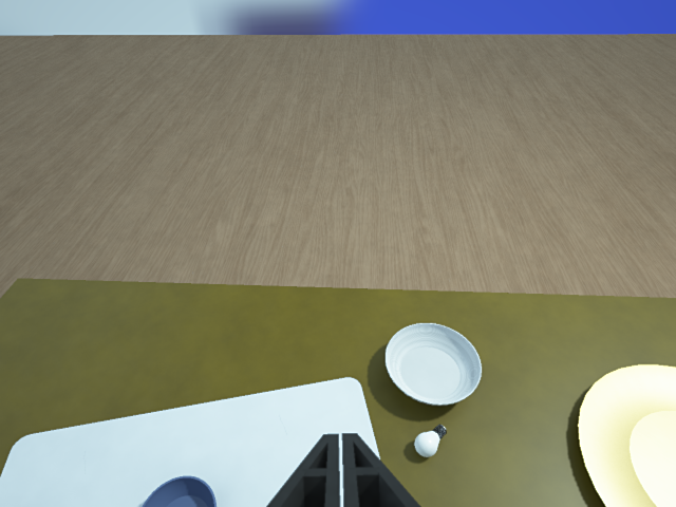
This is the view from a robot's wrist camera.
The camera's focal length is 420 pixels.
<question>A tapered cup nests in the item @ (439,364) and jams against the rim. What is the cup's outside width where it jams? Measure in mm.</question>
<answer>106</answer>
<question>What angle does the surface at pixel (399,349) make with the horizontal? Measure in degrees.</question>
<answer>45</answer>
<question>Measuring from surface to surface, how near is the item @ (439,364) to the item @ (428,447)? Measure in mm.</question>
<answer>19</answer>
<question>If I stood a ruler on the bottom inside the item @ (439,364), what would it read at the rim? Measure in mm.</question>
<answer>23</answer>
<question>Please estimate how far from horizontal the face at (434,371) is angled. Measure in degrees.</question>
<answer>0</answer>
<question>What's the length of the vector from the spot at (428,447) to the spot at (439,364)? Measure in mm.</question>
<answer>110</answer>
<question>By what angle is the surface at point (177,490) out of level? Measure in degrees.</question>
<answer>63</answer>
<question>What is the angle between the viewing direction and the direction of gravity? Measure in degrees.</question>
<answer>48</answer>
